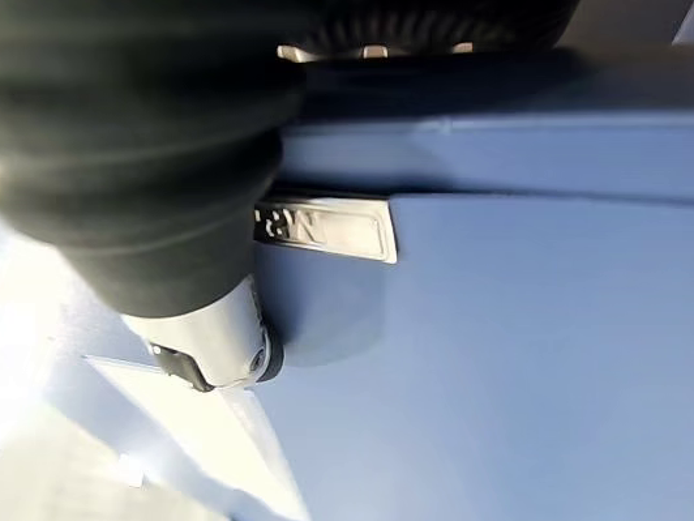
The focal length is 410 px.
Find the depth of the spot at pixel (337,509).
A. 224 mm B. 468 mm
A
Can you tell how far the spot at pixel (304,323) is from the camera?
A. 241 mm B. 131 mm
B
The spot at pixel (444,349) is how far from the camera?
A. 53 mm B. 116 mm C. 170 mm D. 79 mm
B
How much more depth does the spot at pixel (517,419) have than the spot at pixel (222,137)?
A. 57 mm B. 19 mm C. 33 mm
A
